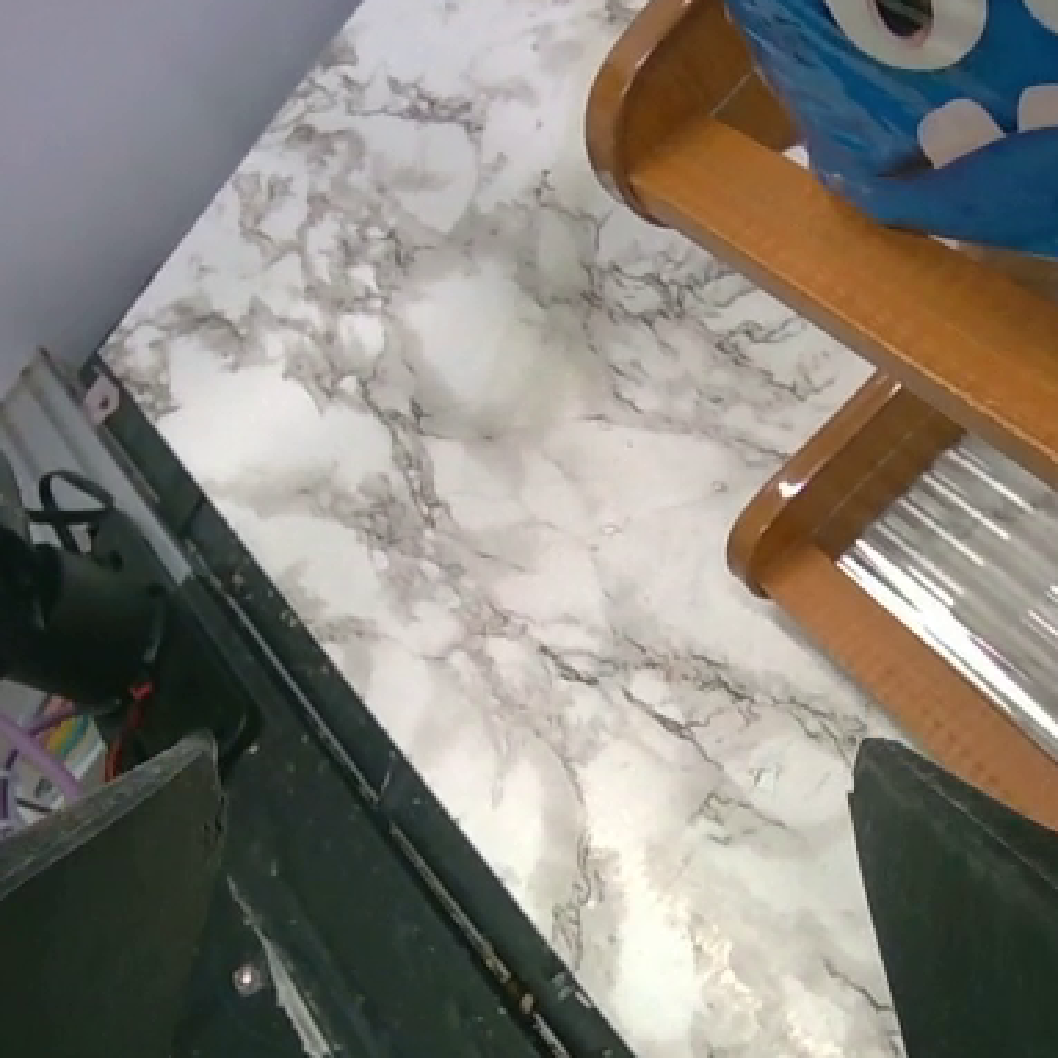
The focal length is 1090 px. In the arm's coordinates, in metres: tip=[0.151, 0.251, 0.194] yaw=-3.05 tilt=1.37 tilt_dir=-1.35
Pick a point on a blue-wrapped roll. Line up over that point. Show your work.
Blue-wrapped roll: pixel (1031, 103)
Where the gripper would land: (915, 953)
Error right in the image ≈ 0.082 m
Error up in the image ≈ 0.068 m
Image right, in the arm's axes = (cos(yaw), sin(yaw)) = (cos(-3.05), sin(-3.05)) = (-0.996, -0.091)
Image up, in the arm's axes = (-sin(yaw), cos(yaw)) = (0.091, -0.996)
Move = error right × image right + error up × image up = 0.082 × (-0.996, -0.091) + 0.068 × (0.091, -0.996) = (-0.075, -0.075) m
Target = tip + move = (0.151, 0.251) + (-0.075, -0.075) = (0.076, 0.176) m
Distance to move = √((-0.075)² + (-0.075)²) = 0.106 m
Lined up before moving (within 0.02 m)? 0.106 ≥ 0.02, so no
